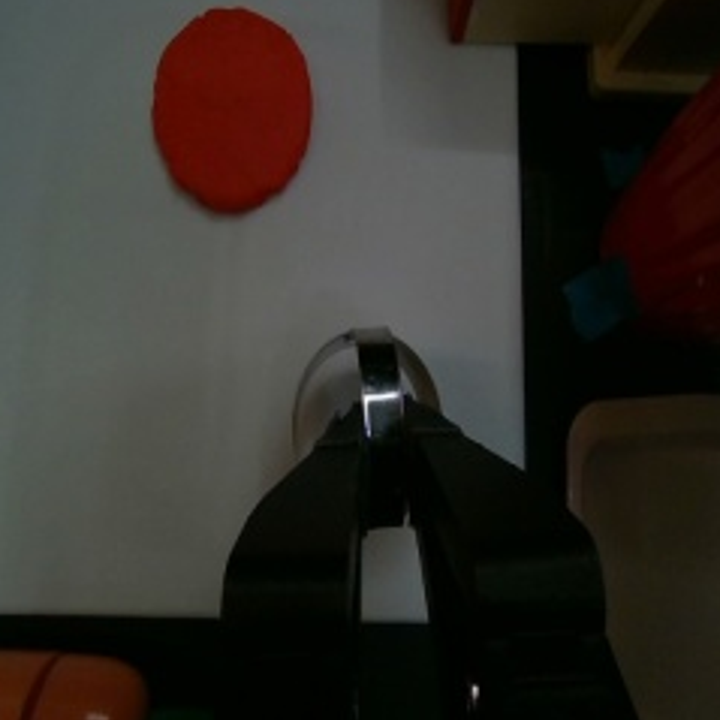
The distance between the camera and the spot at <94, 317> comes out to 0.195 meters.
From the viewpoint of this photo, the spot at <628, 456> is 0.201 meters away.
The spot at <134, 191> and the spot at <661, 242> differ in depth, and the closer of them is the spot at <661, 242>.
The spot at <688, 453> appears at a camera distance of 0.203 meters.
